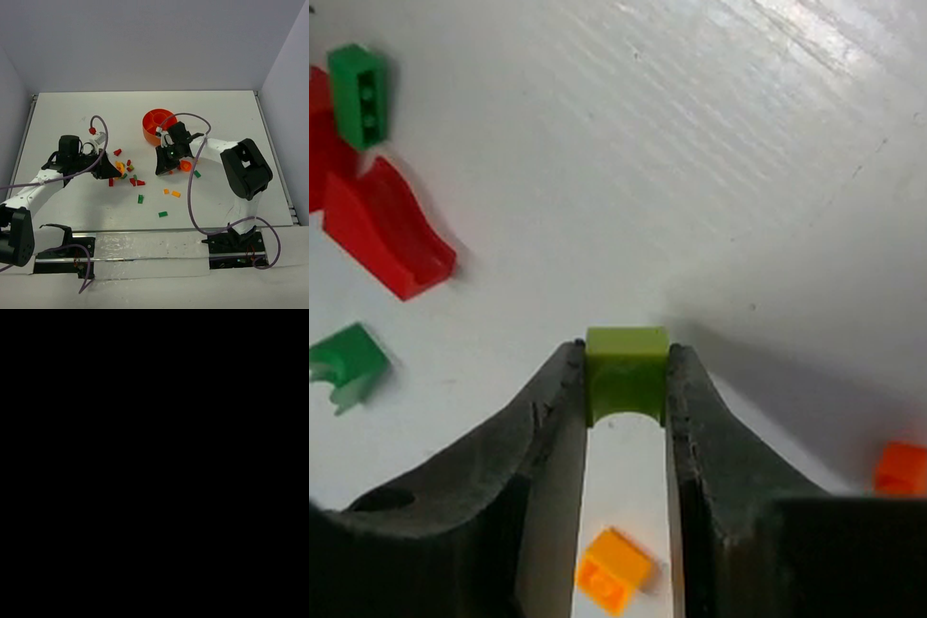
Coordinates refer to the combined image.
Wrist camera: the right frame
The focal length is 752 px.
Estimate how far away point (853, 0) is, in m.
0.12
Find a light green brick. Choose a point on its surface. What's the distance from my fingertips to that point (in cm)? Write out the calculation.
Where the fingertips would meet: at (627, 361), depth ≈ 14.9 cm
Light green brick: at (624, 368), depth ≈ 14.2 cm
Ahead = object depth - fingertip depth = 14.2 - 14.9 = -0.7 cm
Right of the fingertips ≈ 0.0 cm
Down from the fingertips ≈ 0.0 cm
Total distance = √(ahead² + right² + down²) = √((-0.7)² + 0.0² + 0.0²) = 0.7 cm
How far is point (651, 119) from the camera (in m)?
0.14
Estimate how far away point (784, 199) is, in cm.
13.5
